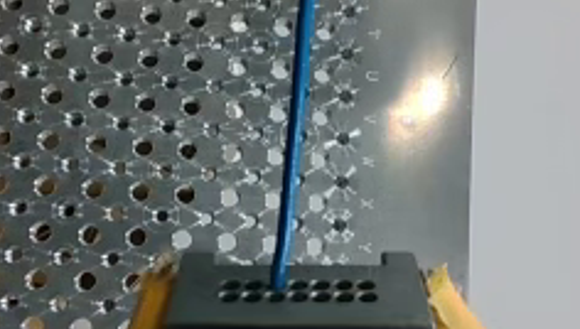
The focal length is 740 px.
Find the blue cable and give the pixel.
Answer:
[296, 89]

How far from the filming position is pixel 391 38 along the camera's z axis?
0.350 metres

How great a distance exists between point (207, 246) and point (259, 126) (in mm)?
59

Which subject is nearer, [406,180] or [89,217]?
[89,217]

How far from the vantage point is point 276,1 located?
0.344 metres

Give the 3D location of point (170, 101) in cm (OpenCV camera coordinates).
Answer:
(-5.3, -2.8, 33.1)

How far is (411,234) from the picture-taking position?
0.338 meters

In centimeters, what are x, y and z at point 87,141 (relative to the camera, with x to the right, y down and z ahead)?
(-8.9, -1.0, 32.4)

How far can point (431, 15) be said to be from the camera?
1.162ft

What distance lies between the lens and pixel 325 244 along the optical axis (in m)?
0.332

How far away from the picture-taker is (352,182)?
0.338 m

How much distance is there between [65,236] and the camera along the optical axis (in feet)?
1.039

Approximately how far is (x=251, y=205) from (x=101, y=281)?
0.073 meters

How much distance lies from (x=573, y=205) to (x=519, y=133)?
44mm

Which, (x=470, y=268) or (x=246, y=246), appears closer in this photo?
(x=246, y=246)

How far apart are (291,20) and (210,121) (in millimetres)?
60

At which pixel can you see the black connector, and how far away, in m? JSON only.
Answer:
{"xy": [301, 313], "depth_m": 0.108}

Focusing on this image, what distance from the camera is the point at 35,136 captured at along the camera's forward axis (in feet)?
1.053
